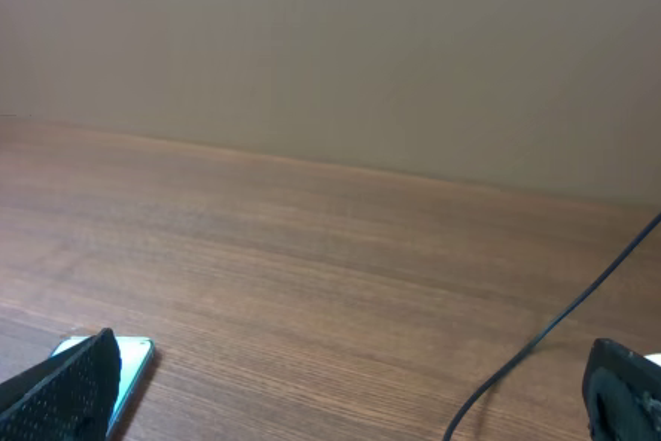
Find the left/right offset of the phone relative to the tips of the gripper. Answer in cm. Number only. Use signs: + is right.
-15.0

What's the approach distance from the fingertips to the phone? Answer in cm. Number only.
18.3

